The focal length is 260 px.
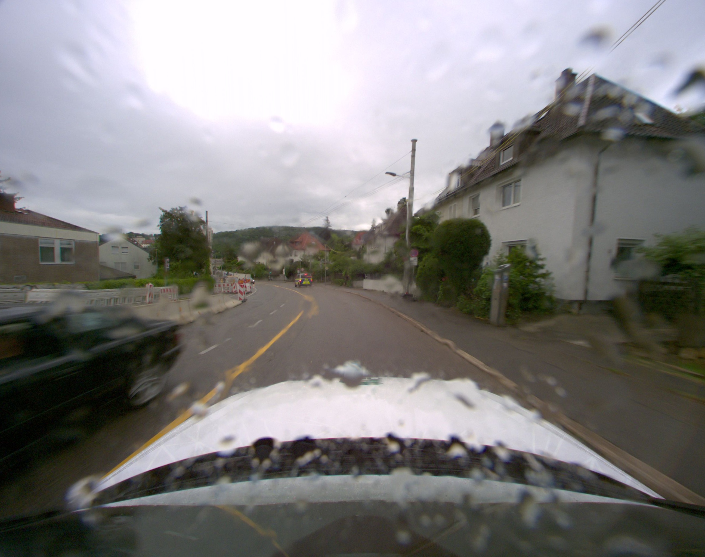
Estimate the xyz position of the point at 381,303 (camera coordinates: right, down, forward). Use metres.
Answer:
(1.25, 1.37, 13.89)

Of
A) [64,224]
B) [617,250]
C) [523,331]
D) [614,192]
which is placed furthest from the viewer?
[64,224]

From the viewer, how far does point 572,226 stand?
29.8ft

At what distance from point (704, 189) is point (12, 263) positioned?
126ft

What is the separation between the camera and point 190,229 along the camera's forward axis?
47.9 metres

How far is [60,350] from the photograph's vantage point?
7.44ft

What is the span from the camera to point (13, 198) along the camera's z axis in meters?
22.0

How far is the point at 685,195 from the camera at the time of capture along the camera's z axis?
31.1 feet

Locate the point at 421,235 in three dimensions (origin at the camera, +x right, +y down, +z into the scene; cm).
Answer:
(386, -249, 1587)

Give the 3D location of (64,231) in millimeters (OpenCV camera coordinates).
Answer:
(-25393, -3881, 22872)

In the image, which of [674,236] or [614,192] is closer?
[674,236]

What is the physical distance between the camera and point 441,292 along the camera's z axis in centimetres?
1260

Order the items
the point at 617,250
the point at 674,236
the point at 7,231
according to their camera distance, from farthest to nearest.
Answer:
the point at 7,231 > the point at 617,250 > the point at 674,236

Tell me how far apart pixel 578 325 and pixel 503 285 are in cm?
206

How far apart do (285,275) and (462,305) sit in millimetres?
58009

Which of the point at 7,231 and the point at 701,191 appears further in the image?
the point at 7,231

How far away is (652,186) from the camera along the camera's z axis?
9.32 metres

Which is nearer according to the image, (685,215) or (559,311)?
(559,311)

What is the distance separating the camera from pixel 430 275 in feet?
44.4

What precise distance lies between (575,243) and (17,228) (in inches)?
1329

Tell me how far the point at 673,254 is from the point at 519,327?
18.2ft

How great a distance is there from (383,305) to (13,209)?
32087 millimetres

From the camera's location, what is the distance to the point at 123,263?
4712cm
